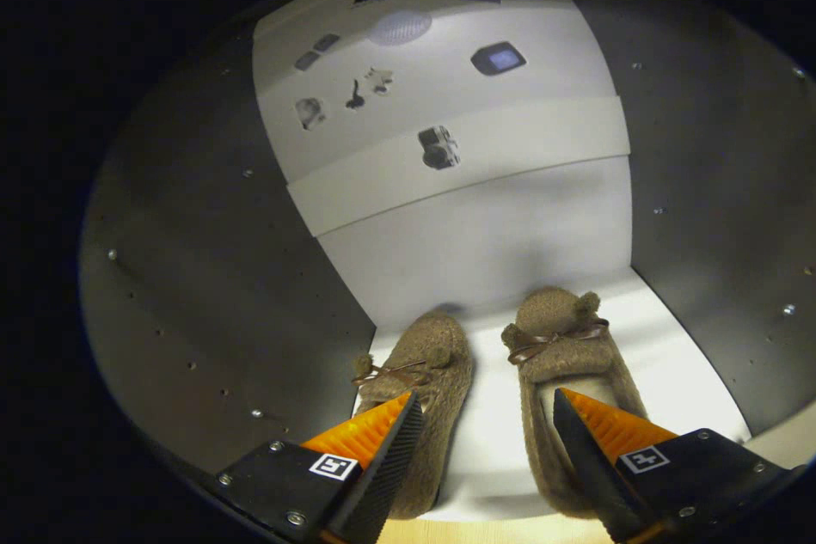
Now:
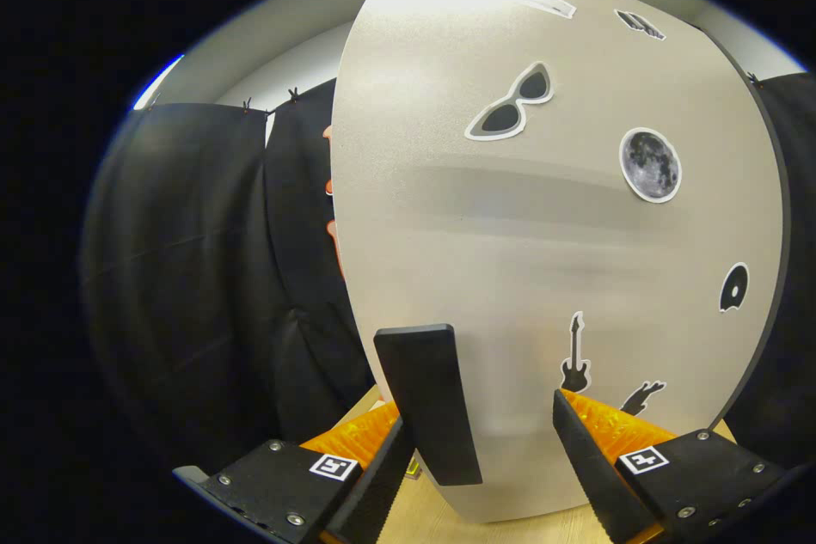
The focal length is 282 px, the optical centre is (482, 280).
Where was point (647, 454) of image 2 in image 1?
on the gripper
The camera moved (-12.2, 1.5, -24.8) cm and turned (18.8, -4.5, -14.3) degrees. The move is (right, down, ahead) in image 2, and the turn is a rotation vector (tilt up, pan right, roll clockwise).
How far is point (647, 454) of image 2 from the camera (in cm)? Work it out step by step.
Same point in image 1: it moves with the camera, so can't triangulate
Depth ≈ 6.6 cm
